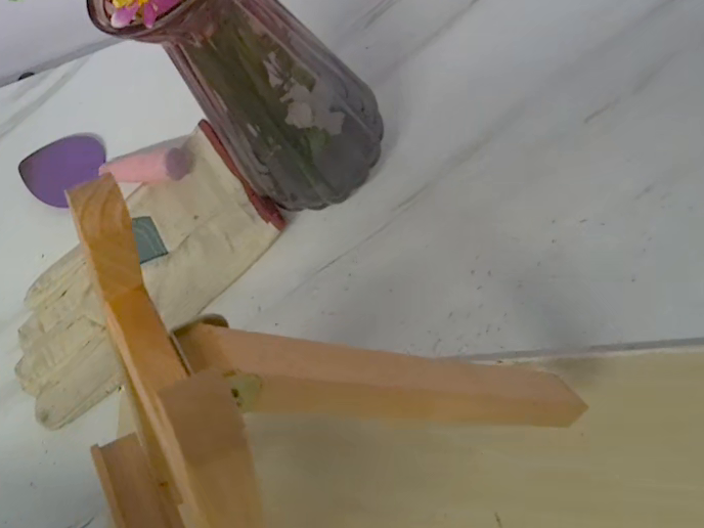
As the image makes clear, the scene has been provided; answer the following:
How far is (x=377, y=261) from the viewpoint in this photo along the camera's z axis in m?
0.481

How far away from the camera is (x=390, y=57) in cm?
53.5

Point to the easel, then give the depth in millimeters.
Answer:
(202,468), 147 millimeters

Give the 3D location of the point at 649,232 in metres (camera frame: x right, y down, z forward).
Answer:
(0.145, -0.018, 0.437)

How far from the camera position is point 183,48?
37.1 centimetres

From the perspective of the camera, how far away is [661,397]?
0.406m

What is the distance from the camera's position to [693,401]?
40.1 cm

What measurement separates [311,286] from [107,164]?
0.225 m

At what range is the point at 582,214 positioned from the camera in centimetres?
45.0

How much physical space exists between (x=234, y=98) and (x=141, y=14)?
0.300 feet

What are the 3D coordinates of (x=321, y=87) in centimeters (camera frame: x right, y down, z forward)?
(-2.1, -10.1, 43.3)

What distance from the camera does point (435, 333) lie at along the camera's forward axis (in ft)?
1.490

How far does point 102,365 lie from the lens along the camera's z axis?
0.514m

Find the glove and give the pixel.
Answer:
(74, 339)

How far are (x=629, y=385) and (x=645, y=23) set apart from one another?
0.672 feet

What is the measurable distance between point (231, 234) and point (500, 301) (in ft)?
0.598
